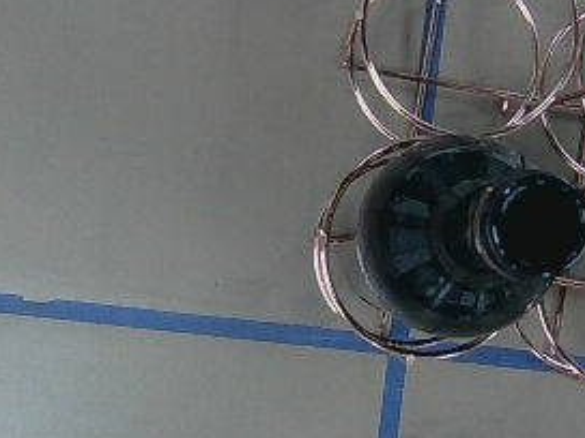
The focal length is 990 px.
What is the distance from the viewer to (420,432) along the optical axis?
19.53 inches

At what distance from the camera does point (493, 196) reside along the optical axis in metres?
0.248

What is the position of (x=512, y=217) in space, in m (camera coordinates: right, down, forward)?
(0.054, 0.000, 0.244)

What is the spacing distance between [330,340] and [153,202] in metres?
0.112

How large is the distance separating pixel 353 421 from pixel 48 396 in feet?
0.504

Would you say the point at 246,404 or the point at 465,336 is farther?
the point at 246,404

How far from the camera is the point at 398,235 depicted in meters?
0.330

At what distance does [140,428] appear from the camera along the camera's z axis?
0.494 m

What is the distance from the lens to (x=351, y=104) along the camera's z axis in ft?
1.655

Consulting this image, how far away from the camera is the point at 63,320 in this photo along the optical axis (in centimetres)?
49.7

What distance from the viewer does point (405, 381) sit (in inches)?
19.58

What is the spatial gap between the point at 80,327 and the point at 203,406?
73 mm

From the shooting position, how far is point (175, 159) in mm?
501

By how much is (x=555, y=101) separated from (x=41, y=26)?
25.4 cm

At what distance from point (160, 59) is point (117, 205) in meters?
0.076

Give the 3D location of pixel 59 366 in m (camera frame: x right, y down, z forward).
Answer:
(-0.117, 0.074, 0.495)

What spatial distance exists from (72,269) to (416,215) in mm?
230

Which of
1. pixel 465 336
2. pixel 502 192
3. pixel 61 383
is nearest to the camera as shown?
pixel 502 192

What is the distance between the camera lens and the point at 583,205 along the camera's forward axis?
0.802ft

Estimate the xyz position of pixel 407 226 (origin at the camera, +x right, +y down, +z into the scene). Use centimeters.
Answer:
(3.8, 0.3, 32.7)

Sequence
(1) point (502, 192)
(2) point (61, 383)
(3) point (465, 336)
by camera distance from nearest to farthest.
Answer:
(1) point (502, 192) < (3) point (465, 336) < (2) point (61, 383)

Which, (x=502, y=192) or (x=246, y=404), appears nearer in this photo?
(x=502, y=192)
